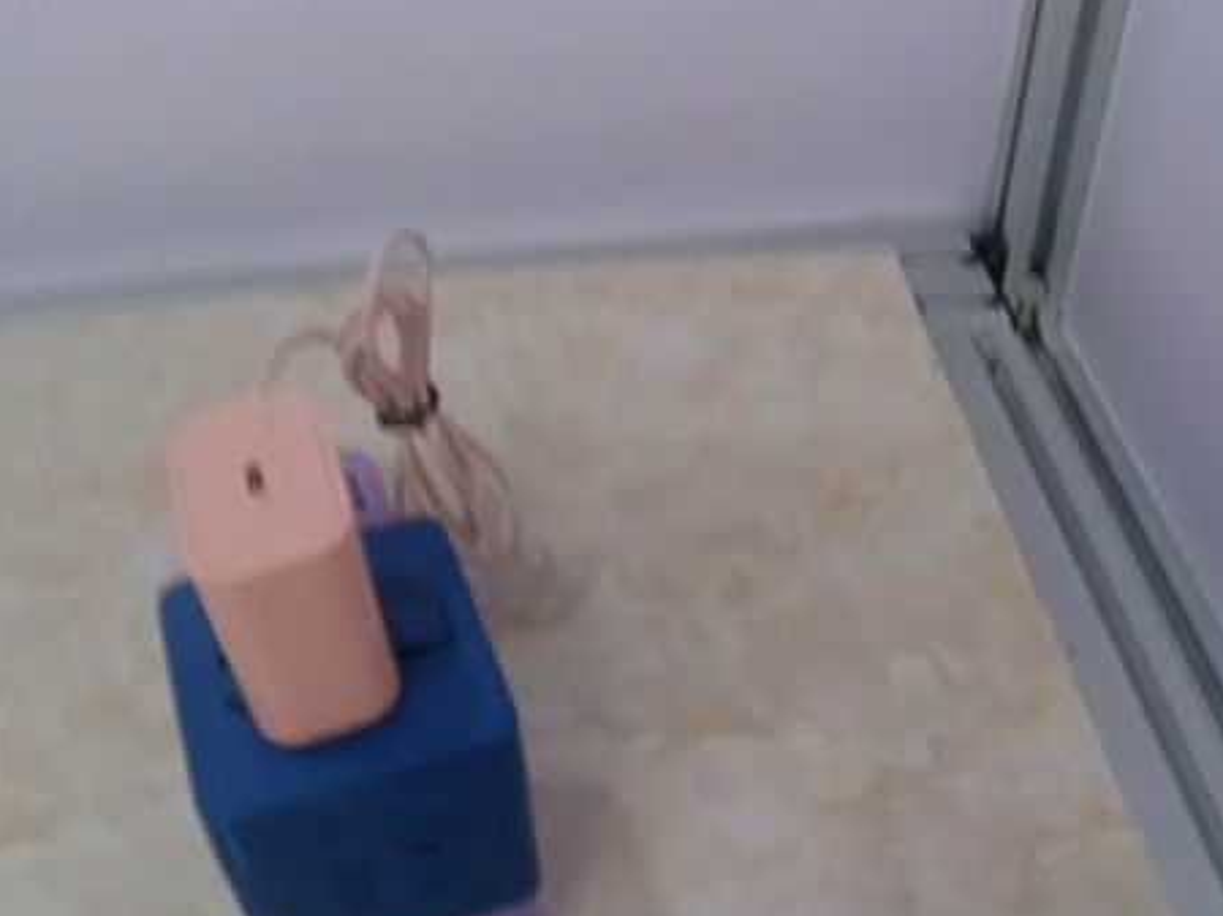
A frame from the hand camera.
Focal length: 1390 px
A horizontal line sweeps up the photo from the bottom edge. Which of the pink plug or the blue cube adapter does it touch first? the blue cube adapter
If the photo is rotated 90 degrees clockwise, which ends up farther right: the pink plug or the blue cube adapter? the pink plug
Starting from the centre of the picture, which direction leads away from the pink plug, left or right? right
If you swept your gaze across the photo from one side edge to the other, which edge, left or right, should you start from to reach the blue cube adapter as late as possible? right
